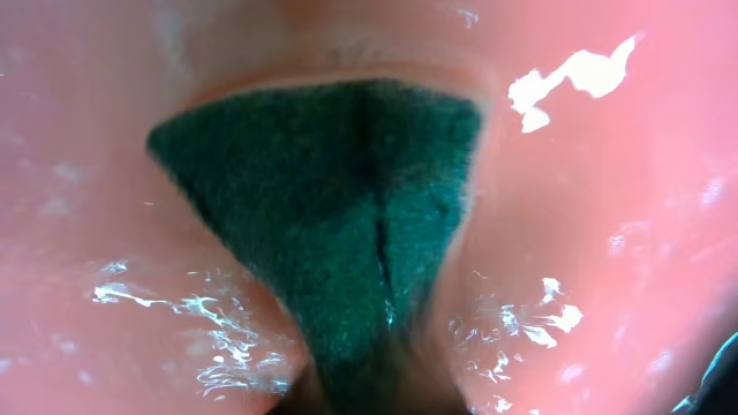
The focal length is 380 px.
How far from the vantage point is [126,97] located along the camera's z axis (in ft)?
0.23

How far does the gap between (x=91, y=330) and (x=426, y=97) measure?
3.78 inches

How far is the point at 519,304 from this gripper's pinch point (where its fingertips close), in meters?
0.04

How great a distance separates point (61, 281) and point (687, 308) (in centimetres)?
15.4

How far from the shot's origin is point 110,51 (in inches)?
2.57

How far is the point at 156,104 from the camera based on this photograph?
0.07m

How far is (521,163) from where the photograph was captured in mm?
86

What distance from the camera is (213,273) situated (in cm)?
8.7

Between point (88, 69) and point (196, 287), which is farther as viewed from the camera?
point (196, 287)

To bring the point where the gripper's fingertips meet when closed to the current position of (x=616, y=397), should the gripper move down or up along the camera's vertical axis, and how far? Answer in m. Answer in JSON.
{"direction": "down", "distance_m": 0.022}

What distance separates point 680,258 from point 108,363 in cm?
14.6

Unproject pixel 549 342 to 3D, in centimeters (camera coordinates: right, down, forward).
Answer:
(4.9, 3.7, 10.1)

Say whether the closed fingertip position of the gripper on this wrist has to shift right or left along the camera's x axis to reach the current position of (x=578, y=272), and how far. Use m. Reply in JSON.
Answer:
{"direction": "right", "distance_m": 0.054}

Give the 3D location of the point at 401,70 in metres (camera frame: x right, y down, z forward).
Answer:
(0.006, -0.027, 0.073)

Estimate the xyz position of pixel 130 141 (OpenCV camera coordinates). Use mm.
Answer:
(-48, -14, 75)

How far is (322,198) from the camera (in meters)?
0.08

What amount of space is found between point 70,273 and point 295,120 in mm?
64

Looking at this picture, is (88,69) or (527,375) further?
(527,375)

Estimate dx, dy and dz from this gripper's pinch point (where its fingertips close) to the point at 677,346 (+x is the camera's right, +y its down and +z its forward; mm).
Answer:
(84, 4, 5)

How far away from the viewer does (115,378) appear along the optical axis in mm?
95

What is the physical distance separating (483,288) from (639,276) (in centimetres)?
4.0

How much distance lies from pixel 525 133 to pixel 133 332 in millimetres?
105

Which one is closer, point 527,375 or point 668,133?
point 668,133

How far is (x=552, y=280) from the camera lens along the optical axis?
9.6cm

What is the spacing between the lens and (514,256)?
0.09m
